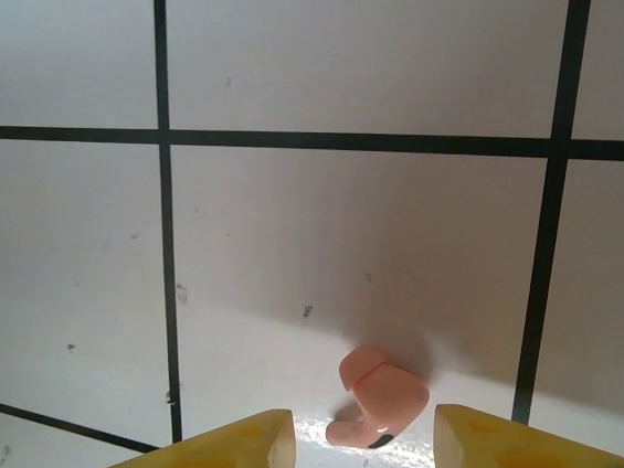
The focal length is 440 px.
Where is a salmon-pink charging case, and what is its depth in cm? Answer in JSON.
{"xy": [391, 396], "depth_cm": 10.3}
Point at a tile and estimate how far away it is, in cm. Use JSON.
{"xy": [418, 66], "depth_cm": 9.6}
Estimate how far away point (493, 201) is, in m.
0.10
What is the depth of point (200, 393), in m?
0.13
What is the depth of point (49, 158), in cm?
13.3
